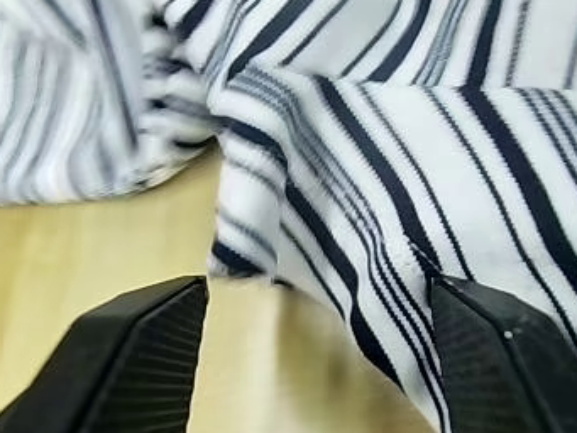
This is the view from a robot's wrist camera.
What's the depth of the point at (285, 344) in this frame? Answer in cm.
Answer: 12.3cm
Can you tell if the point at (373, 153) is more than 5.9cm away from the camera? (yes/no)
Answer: yes
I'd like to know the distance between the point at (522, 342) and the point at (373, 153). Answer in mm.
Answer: 60mm
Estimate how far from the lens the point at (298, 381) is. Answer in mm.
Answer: 120mm
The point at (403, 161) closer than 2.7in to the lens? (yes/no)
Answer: no
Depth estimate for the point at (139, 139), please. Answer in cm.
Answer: 16.5cm
